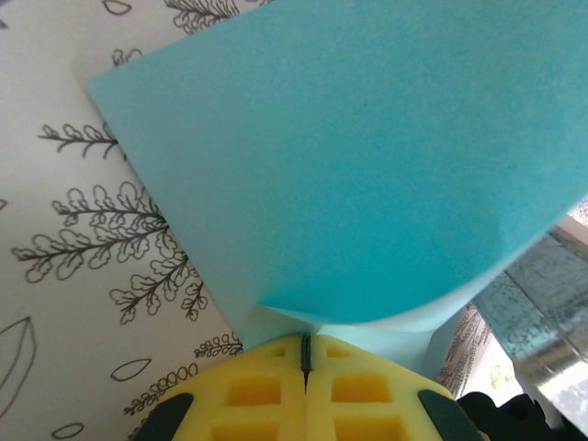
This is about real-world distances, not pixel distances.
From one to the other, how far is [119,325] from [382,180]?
0.183ft

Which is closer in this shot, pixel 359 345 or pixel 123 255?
pixel 123 255

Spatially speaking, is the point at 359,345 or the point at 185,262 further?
the point at 359,345

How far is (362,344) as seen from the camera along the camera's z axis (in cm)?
10.7

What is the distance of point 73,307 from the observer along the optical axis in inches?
2.38

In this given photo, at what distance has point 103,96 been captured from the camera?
5.9cm

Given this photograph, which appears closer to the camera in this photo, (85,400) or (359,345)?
(85,400)

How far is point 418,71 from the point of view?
62 mm

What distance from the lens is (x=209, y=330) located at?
7.7cm

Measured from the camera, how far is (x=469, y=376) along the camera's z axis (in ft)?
0.554

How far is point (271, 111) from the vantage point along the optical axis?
6.5cm

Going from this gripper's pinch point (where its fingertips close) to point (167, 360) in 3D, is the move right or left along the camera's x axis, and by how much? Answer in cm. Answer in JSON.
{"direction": "left", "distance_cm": 2.8}

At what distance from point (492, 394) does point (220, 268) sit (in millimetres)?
188

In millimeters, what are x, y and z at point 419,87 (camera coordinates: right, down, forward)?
(22, -23, 63)

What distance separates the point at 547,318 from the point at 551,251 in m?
0.014

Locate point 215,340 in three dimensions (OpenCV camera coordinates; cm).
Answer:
(-1.8, 2.6, 7.9)

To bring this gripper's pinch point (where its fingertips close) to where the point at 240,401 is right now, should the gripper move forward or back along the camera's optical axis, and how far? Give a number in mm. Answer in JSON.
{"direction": "back", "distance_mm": 21}

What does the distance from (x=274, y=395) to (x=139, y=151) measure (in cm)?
5.4

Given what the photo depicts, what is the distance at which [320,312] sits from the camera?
79 millimetres

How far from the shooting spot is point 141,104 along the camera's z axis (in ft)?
0.198

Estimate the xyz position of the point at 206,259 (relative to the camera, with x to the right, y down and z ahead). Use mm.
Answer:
(-19, 8, 73)

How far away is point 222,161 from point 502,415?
116 mm

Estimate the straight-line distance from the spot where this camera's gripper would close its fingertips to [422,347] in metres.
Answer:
0.063

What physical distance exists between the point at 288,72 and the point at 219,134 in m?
0.017

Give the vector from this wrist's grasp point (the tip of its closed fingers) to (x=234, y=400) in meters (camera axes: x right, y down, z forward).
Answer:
(-0.014, 0.002, -0.022)
